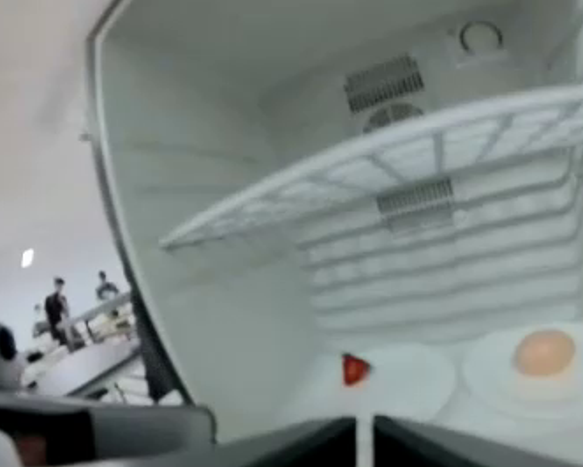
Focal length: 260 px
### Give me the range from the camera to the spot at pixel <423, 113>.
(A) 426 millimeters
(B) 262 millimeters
B

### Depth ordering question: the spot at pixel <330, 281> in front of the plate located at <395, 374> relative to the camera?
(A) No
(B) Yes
A

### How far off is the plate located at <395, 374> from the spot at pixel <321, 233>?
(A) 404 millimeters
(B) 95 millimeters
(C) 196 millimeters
C

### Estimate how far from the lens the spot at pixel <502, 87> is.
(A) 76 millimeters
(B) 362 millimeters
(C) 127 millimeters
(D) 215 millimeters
D

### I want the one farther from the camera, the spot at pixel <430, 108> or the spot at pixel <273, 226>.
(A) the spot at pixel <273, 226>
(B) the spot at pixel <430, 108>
A

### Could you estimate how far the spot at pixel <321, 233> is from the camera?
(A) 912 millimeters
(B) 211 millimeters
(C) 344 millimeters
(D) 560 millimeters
C

